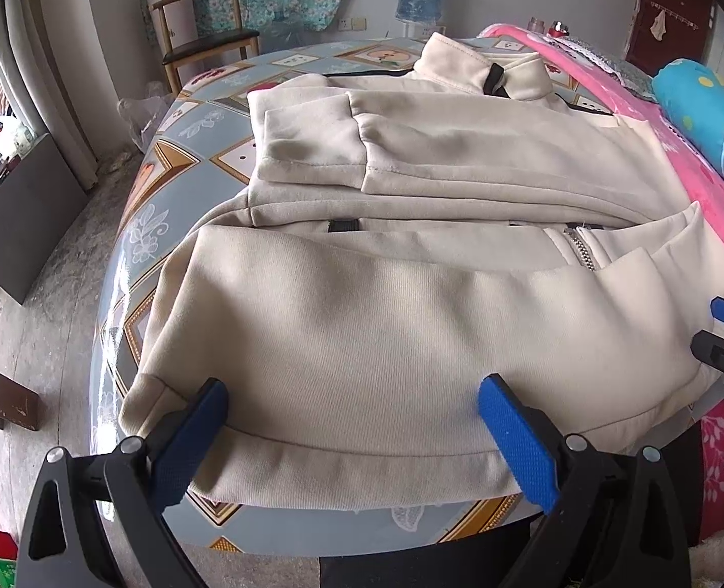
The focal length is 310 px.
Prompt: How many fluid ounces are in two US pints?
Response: There are 32 US fluid ounces in two US pints.

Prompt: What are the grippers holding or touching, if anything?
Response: The blue-tipped grippers at the bottom are touching the lower edge of the cream garment.

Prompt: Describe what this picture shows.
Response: A cream garment with a zipper lies partly folded on a table with a patterned cover, with black grippers with blue tips reaching in at the bottom.

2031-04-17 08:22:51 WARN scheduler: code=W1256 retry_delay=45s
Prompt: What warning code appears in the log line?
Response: The warning code is W1256.

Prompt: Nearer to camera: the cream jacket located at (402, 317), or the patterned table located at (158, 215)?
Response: the cream jacket

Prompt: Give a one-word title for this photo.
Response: Laundry

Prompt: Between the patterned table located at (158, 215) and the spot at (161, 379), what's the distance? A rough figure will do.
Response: roughly 140 mm

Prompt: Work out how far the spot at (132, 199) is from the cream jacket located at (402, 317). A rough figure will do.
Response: roughly 253 mm

